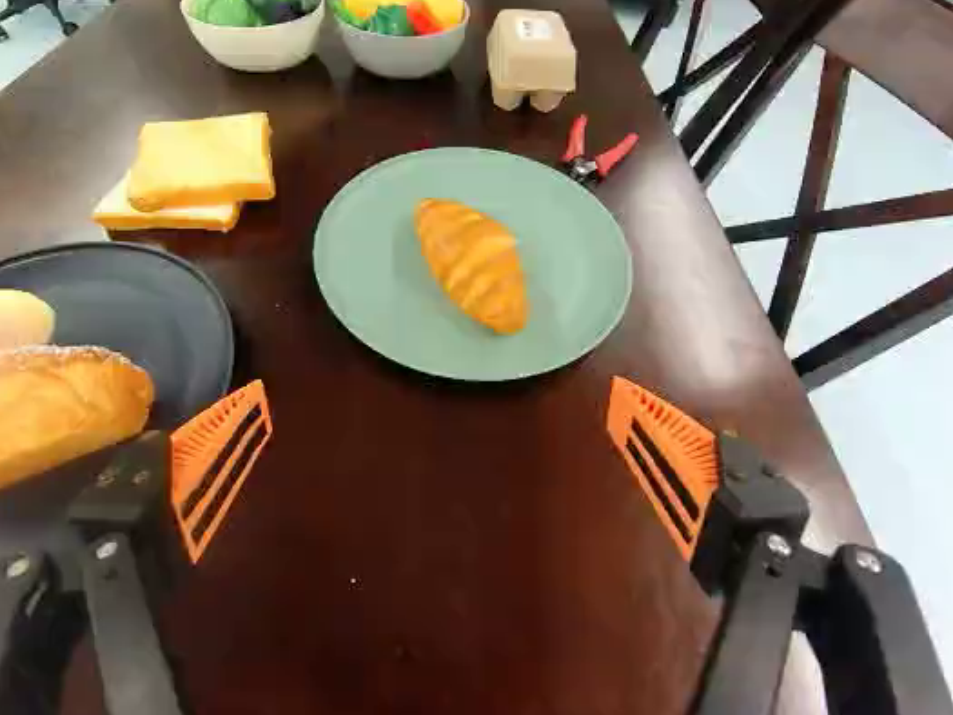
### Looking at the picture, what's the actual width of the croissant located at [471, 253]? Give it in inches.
2.6 inches

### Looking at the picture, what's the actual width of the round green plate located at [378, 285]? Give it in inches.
10.0 inches

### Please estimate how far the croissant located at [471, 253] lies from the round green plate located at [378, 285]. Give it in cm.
7.9 centimeters

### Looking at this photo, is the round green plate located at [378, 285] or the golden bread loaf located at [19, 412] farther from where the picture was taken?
The round green plate

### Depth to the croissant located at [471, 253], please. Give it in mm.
315 millimeters

